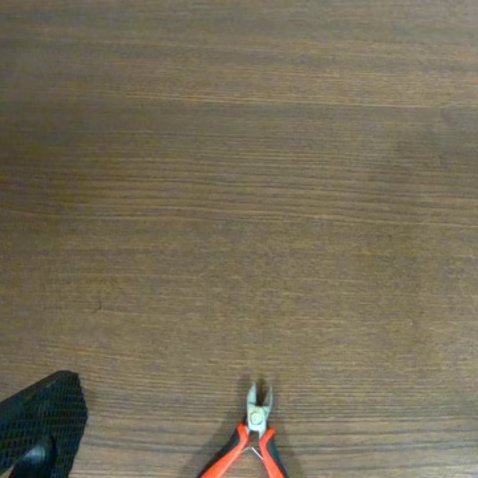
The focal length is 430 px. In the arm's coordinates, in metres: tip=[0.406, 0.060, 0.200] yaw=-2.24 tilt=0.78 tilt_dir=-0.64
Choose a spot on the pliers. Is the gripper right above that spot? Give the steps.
Pliers: pixel (255, 422)
Spot straight below the gripper: (296, 387)
Offset right in the image ≈ -0.026 m
Offset up in the image ≈ -0.022 m
Image right, in the arm's axes = (cos(yaw), sin(yaw)) = (cos(-2.24), sin(-2.24)) = (-0.620, -0.784)
Image up, in the arm's axes = (-sin(yaw), cos(yaw)) = (0.784, -0.620)
Move = offset right * image right + offset up * image up = -0.026 * (-0.620, -0.784) + (-0.022) * (0.784, -0.620) = (-0.001, 0.034) m
Goal = tip + move = (0.406, 0.060) + (-0.001, 0.034) = (0.405, 0.094) m
Length of the move = sqrt((-0.001)^2 + 0.034^2) = 0.034 m
Lined up (within 0.02 m)? 0.034 >= 0.02, so no
